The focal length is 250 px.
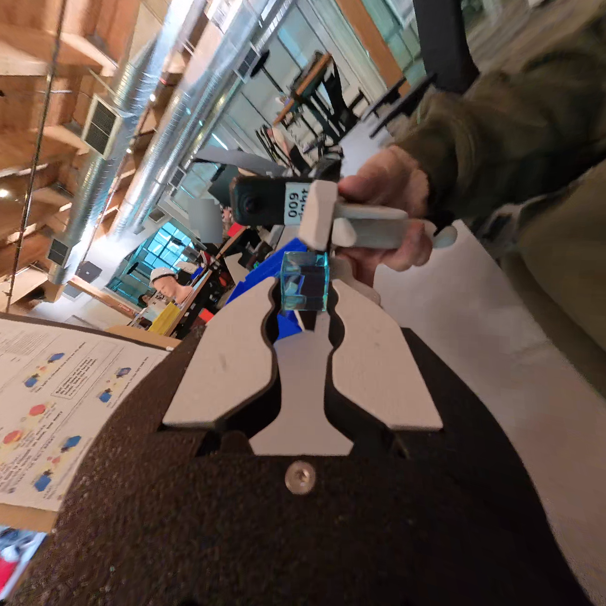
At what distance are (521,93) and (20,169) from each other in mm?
4829

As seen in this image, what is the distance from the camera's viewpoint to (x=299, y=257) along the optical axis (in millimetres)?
136

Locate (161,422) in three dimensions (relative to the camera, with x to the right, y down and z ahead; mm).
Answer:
(-35, 29, 62)

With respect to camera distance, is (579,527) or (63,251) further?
(63,251)

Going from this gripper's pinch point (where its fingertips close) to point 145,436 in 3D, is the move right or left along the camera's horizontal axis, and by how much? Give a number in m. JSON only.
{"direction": "left", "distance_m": 0.036}

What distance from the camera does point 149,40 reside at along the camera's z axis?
2.71m

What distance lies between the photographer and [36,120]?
331.1 cm

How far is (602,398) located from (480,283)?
14.3 cm

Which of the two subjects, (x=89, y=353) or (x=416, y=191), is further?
(x=89, y=353)

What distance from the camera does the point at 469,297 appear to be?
0.28 m

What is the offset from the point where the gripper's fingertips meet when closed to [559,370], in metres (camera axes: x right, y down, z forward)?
(0.188, 0.060, 0.043)

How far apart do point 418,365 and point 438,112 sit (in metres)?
0.27

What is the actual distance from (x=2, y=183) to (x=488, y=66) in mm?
6075

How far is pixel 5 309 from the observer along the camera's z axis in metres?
4.87

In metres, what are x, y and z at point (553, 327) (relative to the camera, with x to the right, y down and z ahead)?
(0.188, 0.019, 0.191)

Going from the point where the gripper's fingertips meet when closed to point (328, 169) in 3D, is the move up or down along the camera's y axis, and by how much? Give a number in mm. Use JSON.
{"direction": "up", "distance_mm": 218}

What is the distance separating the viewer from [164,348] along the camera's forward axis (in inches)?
22.17

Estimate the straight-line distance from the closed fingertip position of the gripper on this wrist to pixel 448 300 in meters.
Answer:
0.23

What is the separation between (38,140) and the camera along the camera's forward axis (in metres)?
2.71

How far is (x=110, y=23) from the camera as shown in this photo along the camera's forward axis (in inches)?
120.90

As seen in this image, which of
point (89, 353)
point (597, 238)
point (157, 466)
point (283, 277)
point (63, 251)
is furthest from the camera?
point (63, 251)

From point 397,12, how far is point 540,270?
6.76 m

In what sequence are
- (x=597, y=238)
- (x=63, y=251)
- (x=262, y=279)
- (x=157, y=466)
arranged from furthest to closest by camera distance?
(x=63, y=251) → (x=262, y=279) → (x=597, y=238) → (x=157, y=466)

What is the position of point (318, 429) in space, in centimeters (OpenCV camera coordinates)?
(1.9, 16.1, 32.3)

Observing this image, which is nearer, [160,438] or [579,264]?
[160,438]

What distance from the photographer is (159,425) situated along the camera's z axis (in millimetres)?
62

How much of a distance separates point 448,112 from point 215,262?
16.743 ft
